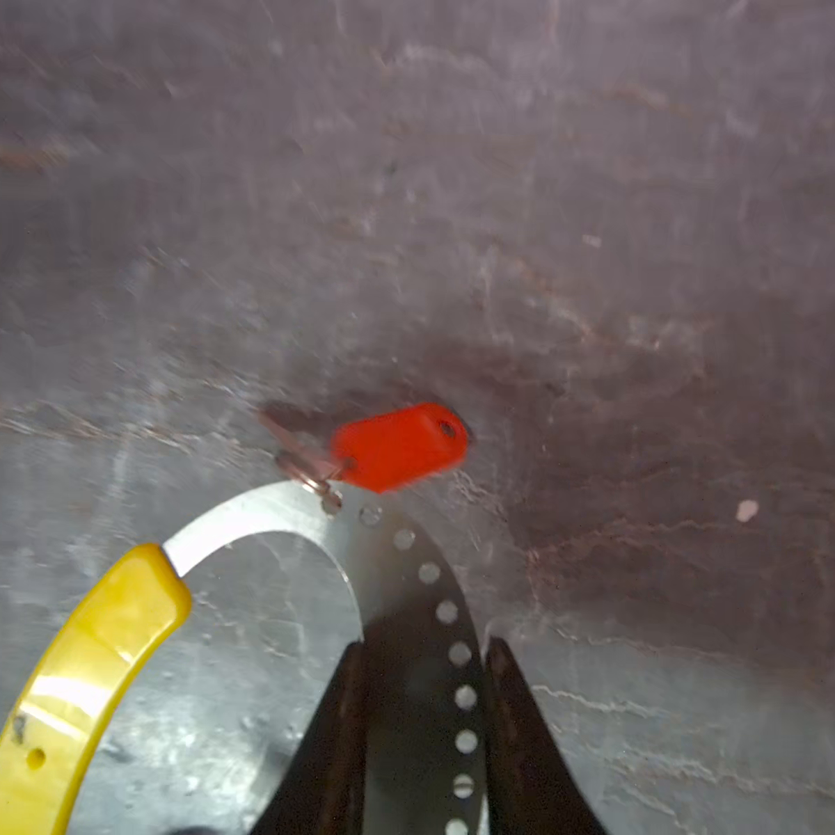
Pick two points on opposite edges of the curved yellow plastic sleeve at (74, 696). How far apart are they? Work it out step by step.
True size ~ 1.7 cm
Opposite edges: (33, 673), (110, 717)
Apparent size = sqrt((110 - 33)**2 + (717 - 673)**2) = 89 px
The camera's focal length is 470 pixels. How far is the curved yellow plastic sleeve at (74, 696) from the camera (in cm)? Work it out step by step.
Distance = focal length * true size / apparent size = 470 * 1.7 / 89 = 9.0 cm
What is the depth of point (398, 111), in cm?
18.0
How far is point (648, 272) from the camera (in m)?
0.17
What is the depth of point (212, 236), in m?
0.18
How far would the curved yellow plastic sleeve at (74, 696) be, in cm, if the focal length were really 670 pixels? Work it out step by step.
Distance = focal length * true size / apparent size = 670 * 1.7 / 89 = 12.8 cm
